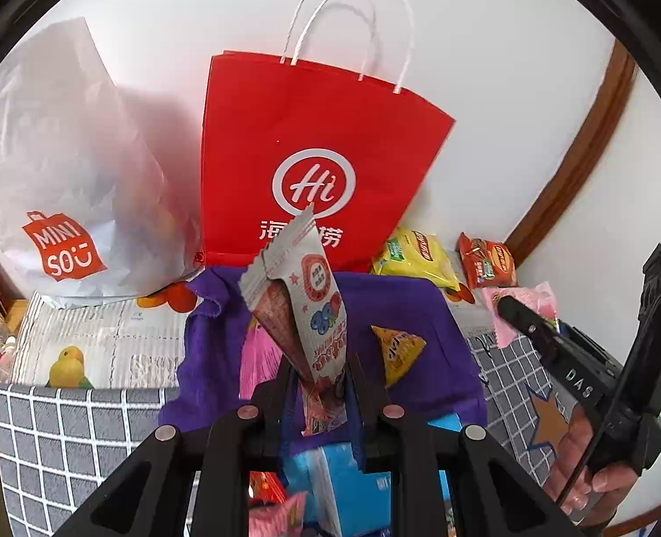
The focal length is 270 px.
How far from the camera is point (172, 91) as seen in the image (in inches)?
8.86

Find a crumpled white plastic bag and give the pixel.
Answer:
(71, 170)

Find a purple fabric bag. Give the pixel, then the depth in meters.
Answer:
(429,311), 0.388 meters

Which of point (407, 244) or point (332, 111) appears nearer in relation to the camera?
point (332, 111)

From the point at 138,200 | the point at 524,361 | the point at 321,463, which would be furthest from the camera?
the point at 524,361

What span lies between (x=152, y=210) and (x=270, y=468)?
0.27 m

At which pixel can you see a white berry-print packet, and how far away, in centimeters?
(310, 303), 8.3 centimeters

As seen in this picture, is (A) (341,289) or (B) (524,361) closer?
(A) (341,289)

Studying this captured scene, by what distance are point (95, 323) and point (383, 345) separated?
0.36 metres

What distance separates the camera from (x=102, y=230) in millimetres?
182

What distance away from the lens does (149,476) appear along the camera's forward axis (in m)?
0.04

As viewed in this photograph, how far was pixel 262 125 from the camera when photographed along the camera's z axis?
20.5 cm

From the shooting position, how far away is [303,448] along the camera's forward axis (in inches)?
7.73

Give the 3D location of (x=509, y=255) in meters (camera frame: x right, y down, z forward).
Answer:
(0.436, -0.041, 0.560)

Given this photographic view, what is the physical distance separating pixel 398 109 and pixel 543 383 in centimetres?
54.0

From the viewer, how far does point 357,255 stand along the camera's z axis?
35.3 centimetres

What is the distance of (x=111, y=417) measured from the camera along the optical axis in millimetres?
168

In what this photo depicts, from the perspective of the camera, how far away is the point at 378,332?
0.33m

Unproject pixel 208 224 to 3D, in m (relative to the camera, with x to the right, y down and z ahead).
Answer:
(-0.132, -0.050, 0.273)

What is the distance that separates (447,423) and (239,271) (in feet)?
0.96
